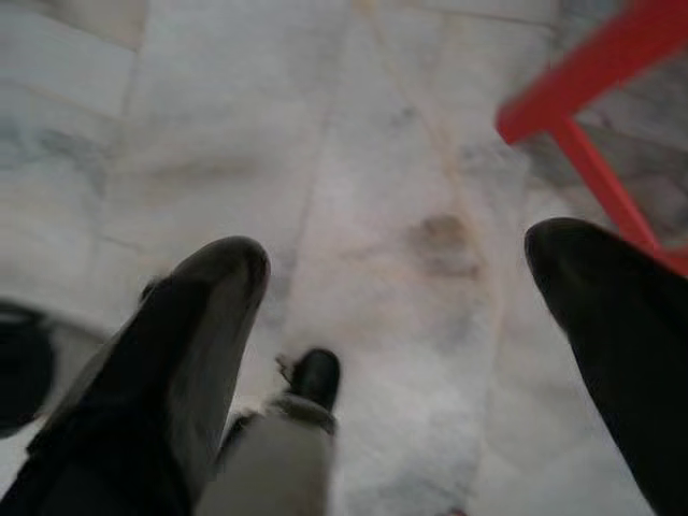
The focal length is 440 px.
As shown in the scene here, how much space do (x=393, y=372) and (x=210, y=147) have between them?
44.4 centimetres

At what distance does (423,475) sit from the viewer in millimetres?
644

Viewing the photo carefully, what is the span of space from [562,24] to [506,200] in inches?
11.39

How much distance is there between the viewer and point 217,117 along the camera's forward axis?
668 mm

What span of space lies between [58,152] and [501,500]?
2.835 ft

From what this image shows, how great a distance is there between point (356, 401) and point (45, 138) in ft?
2.094

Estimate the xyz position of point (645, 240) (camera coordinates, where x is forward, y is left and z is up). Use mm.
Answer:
(522, -367, 21)

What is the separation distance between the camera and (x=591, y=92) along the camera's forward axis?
46.5 cm

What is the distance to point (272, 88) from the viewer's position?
667mm

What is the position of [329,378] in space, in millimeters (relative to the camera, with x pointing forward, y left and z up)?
(626, 20, -176)

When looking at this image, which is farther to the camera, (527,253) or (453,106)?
(453,106)

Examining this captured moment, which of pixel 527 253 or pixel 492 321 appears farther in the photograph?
pixel 492 321

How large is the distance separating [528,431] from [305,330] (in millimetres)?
364

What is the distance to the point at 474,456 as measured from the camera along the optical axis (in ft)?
2.105

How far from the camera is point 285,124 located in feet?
2.184

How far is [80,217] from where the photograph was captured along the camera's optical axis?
26.56 inches

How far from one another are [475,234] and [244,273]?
0.607 meters

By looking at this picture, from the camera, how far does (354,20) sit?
26.20 inches

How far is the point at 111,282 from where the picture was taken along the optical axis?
67.2cm

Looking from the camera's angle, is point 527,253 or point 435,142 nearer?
point 527,253

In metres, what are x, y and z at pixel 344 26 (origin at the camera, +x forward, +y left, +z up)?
(0.666, -0.001, 0.358)
